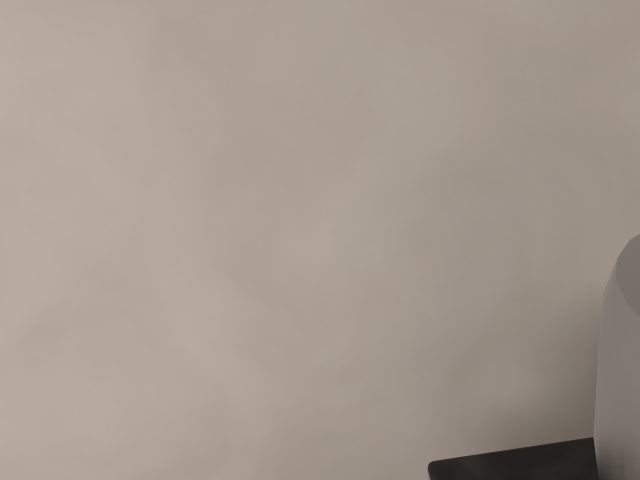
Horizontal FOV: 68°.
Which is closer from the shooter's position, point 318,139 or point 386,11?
point 386,11

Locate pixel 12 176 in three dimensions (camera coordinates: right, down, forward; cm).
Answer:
(-47.8, -9.9, 73.2)

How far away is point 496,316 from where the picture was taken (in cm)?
85.1

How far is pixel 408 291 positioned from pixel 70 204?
57.8 cm

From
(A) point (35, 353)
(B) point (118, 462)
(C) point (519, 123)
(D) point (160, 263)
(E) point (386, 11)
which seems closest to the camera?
(E) point (386, 11)

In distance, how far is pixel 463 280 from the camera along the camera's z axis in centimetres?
82.0

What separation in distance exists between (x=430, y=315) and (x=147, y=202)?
522 millimetres

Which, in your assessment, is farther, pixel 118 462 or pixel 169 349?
pixel 118 462

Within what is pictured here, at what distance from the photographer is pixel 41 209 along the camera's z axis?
754 mm

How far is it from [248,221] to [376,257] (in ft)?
0.732

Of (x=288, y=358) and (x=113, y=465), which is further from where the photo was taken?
(x=113, y=465)

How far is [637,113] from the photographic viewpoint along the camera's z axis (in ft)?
2.343

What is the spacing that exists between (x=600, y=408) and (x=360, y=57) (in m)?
0.548

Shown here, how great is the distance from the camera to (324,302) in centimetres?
83.2

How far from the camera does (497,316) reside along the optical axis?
2.791ft

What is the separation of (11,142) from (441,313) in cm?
75.1

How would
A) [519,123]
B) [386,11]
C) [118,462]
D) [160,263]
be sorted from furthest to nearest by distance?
[118,462]
[160,263]
[519,123]
[386,11]

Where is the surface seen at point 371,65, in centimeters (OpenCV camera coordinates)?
(7.4, -25.2, 67.9)

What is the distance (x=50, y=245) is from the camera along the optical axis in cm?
77.8

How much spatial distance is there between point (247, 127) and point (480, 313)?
518 millimetres

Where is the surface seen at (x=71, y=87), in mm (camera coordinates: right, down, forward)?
(-360, -221, 682)

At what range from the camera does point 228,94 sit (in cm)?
69.1

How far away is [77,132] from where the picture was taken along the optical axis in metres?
0.707
